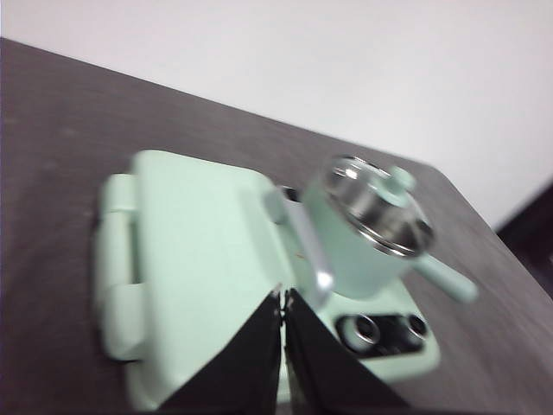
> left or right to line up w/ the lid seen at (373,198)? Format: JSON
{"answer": "right"}
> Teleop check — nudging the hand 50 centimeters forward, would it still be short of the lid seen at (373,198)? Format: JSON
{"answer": false}
